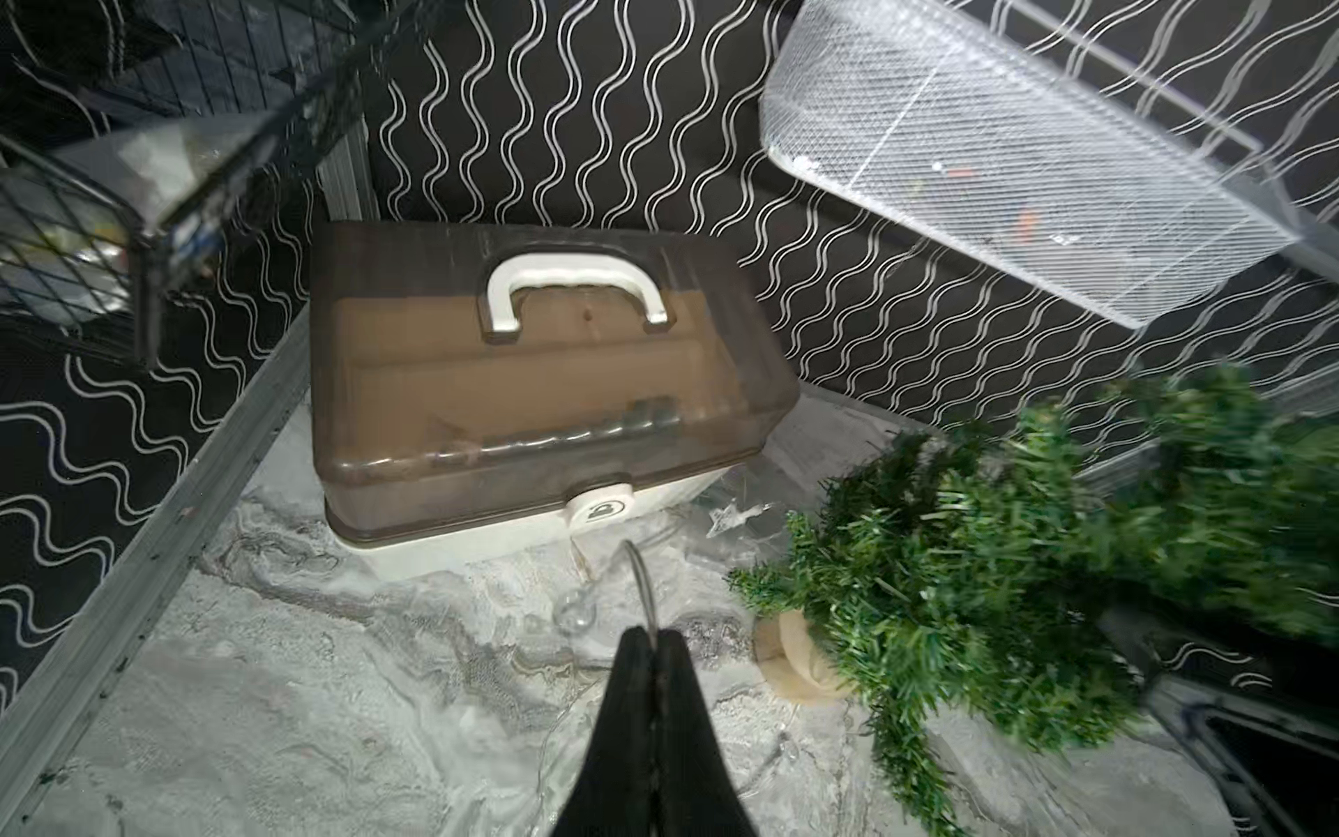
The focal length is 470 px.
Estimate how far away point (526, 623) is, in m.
0.409
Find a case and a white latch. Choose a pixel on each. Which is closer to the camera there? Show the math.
Case: pixel (535, 377), depth ~ 28.5 cm
White latch: pixel (600, 508), depth ~ 33.4 cm
Compare the depths: 28.5 < 33.4
Closer: case
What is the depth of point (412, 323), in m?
0.273
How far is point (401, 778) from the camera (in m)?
0.334
